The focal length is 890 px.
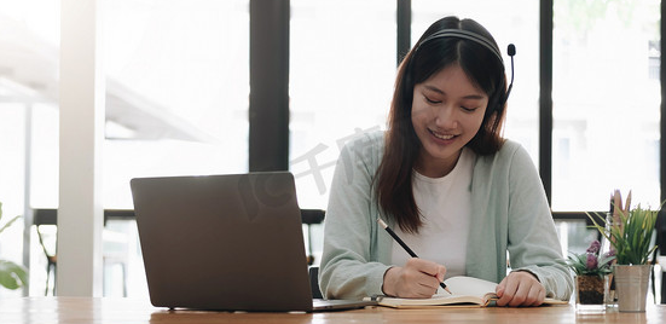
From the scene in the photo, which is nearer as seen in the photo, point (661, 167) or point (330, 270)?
point (330, 270)

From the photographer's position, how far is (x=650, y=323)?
1.15m

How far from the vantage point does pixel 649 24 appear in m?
5.37

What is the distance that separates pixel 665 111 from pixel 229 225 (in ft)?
14.8

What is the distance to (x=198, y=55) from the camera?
5164 mm

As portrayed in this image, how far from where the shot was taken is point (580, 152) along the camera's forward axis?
17.4 feet

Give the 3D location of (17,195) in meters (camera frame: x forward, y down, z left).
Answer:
(4.99, 0.19, 1.77)

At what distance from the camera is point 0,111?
16.4 feet

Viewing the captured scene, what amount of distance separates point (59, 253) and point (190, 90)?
1.32 meters

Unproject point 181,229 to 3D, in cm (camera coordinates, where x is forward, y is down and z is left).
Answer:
(138, 10, 24)

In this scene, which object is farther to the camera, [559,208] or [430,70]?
[559,208]

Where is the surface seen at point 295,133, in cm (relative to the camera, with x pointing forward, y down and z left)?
(519, -17, 22)

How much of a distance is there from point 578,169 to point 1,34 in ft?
11.3

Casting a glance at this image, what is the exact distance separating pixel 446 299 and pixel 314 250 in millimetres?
3587

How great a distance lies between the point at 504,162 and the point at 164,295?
2.76ft

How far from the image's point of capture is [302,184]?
5060 millimetres

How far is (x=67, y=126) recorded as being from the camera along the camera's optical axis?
428cm

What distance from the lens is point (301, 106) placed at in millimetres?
5186

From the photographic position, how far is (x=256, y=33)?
5.10 m

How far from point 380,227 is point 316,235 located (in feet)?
10.5

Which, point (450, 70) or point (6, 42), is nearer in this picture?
point (450, 70)
